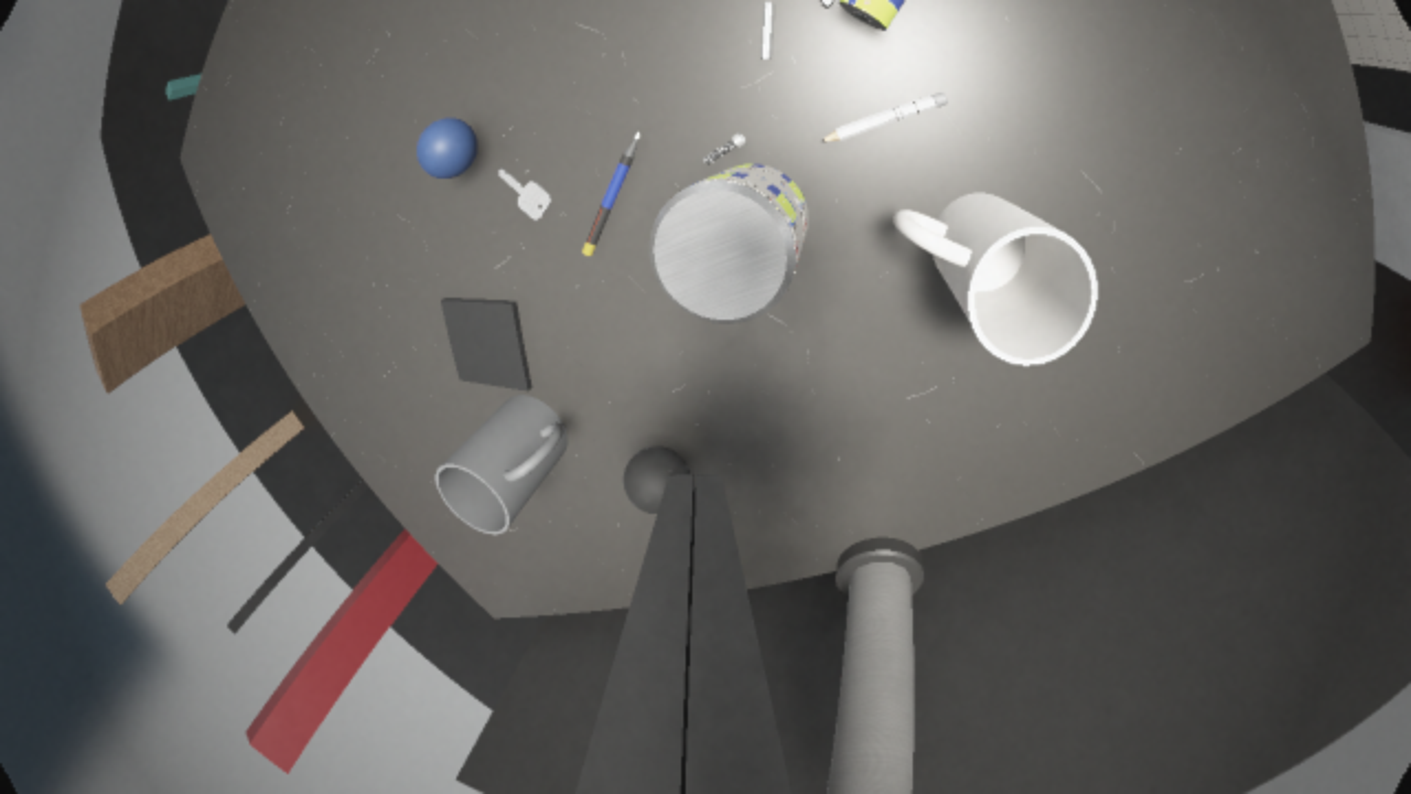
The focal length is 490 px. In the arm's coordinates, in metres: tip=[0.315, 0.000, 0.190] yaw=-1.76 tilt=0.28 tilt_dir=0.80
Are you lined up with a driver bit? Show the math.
Driver bit: pixel (768, 31)
Where the gripper would land: (784, 265)
Error right in the image ≈ -0.010 m
Error up in the image ≈ 0.161 m
Image right, in the arm's axes = (cos(yaw), sin(yaw)) = (cos(-1.76), sin(-1.76)) = (-0.188, -0.982)
Image up, in the arm's axes = (-sin(yaw), cos(yaw)) = (0.982, -0.188)
Move = error right * image right + error up * image up = -0.010 * (-0.188, -0.982) + 0.161 * (0.982, -0.188) = (0.160, -0.020) m
Goal = tip + move = (0.315, 0.000) + (0.160, -0.020) = (0.475, -0.020) m
Distance to move = sqrt(0.160^2 + (-0.020)^2) = 0.161 m
Lined up (within 0.02 m)? 0.161 >= 0.02, so no
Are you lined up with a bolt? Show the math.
Bolt: pixel (726, 148)
Where the gripper would land: (784, 265)
Error right in the image ≈ -0.039 m
Error up in the image ≈ 0.081 m
Image right, in the arm's axes = (cos(yaw), sin(yaw)) = (cos(-1.76), sin(-1.76)) = (-0.188, -0.982)
Image up, in the arm's axes = (-sin(yaw), cos(yaw)) = (0.982, -0.188)
Move = error right * image right + error up * image up = -0.039 * (-0.188, -0.982) + 0.081 * (0.982, -0.188) = (0.087, 0.023) m
Goal = tip + move = (0.315, 0.000) + (0.087, 0.023) = (0.402, 0.023) m
Distance to move = sqrt(0.087^2 + 0.023^2) = 0.090 m
Lined up (within 0.02 m)? 0.090 >= 0.02, so no
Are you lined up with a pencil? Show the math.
Pencil: pixel (887, 117)
Where the gripper would land: (784, 265)
Error right in the image ≈ 0.064 m
Error up in the image ≈ 0.107 m
Image right, in the arm's axes = (cos(yaw), sin(yaw)) = (cos(-1.76), sin(-1.76)) = (-0.188, -0.982)
Image up, in the arm's axes = (-sin(yaw), cos(yaw)) = (0.982, -0.188)
Move = error right * image right + error up * image up = 0.064 * (-0.188, -0.982) + 0.107 * (0.982, -0.188) = (0.093, -0.083) m
Goal = tip + move = (0.315, 0.000) + (0.093, -0.083) = (0.408, -0.083) m
Distance to move = sqrt(0.093^2 + (-0.083)^2) = 0.125 m
Lined up (within 0.02 m)? 0.125 >= 0.02, so no
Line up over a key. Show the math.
Key: pixel (530, 195)
Where the gripper would land: (784, 265)
Error right in the image ≈ -0.197 m
Error up in the image ≈ 0.055 m
Image right, in the arm's axes = (cos(yaw), sin(yaw)) = (cos(-1.76), sin(-1.76)) = (-0.188, -0.982)
Image up, in the arm's axes = (-sin(yaw), cos(yaw)) = (0.982, -0.188)
Move = error right * image right + error up * image up = -0.197 * (-0.188, -0.982) + 0.055 * (0.982, -0.188) = (0.091, 0.183) m
Goal = tip + move = (0.315, 0.000) + (0.091, 0.183) = (0.406, 0.183) m
Distance to move = sqrt(0.091^2 + 0.183^2) = 0.204 m
Already lined up (within 0.02 m)? 0.204 >= 0.02, so no
